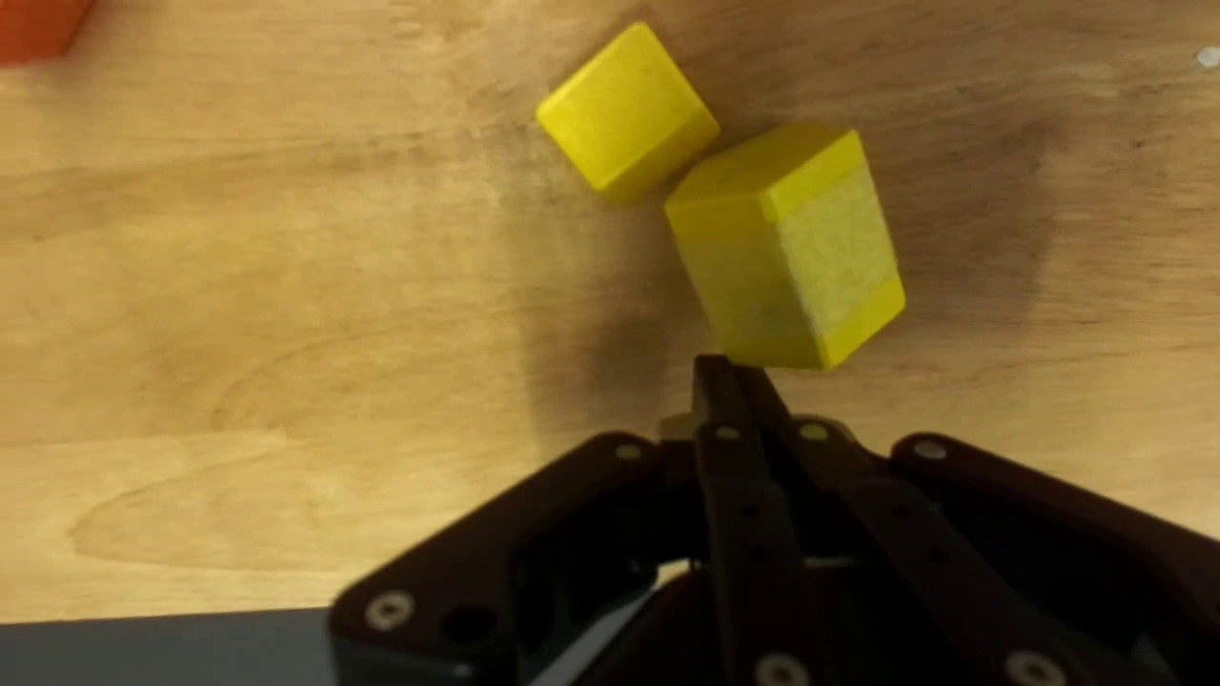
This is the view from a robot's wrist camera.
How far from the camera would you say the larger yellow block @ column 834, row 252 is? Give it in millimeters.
Around 126 mm
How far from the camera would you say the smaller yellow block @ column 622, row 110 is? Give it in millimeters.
Around 139 mm
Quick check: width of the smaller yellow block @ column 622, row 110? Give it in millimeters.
Around 28 mm
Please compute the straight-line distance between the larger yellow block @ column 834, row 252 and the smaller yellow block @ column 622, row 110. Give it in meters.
Around 0.050 m
